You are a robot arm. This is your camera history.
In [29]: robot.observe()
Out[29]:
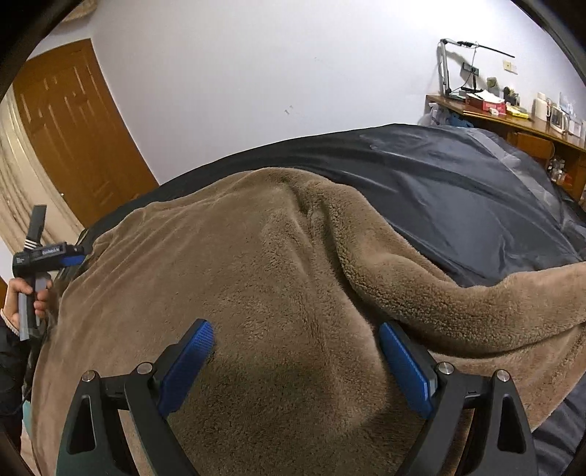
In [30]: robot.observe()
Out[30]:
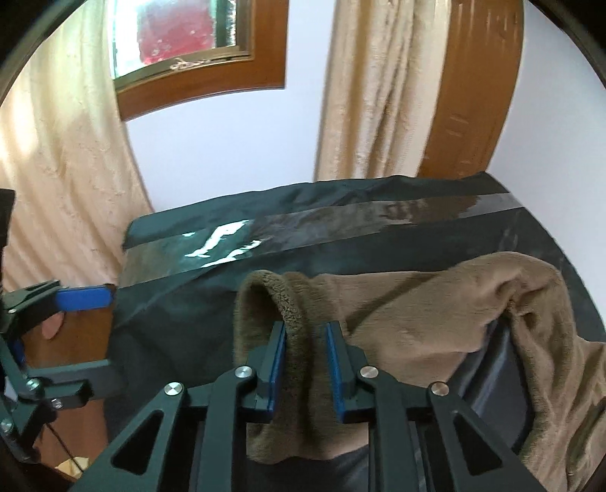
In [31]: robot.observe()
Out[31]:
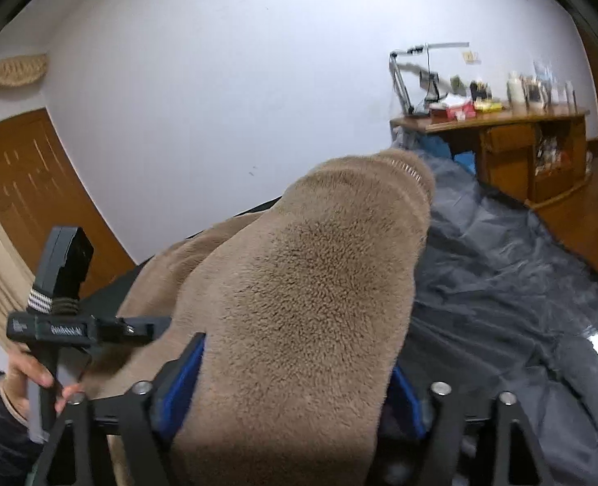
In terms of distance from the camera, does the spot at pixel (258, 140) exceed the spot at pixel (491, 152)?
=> yes
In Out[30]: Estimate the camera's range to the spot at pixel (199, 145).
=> 68.2 cm
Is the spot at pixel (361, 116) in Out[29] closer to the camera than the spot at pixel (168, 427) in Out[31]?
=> no
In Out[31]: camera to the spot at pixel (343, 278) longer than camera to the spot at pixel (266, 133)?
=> no
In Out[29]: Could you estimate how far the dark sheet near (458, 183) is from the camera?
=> 18.2 cm
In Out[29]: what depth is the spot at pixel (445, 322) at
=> 7.7 cm
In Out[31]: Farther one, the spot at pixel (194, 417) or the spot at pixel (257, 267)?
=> the spot at pixel (257, 267)
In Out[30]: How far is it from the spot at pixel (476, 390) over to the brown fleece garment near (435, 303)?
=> 8.0 cm
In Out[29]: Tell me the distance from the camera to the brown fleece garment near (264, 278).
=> 14.2 cm
